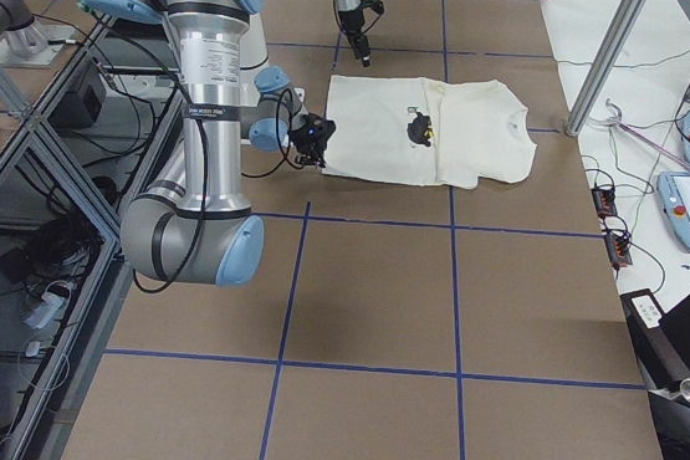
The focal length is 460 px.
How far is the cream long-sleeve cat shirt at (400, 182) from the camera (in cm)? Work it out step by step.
True size: about 43.4 cm
Edges: (325, 174), (475, 189)
Size in pixels = sqrt((475 - 325)^2 + (189 - 174)^2) = 151 px
Depth = focal length * true size / size in pixels = 460 * 43.4 / 151 = 132.2 cm
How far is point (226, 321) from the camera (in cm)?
108.4
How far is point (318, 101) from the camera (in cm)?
155.1
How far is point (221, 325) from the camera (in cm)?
107.5
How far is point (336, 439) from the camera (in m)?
0.936
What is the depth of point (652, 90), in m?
1.757
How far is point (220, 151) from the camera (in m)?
0.693
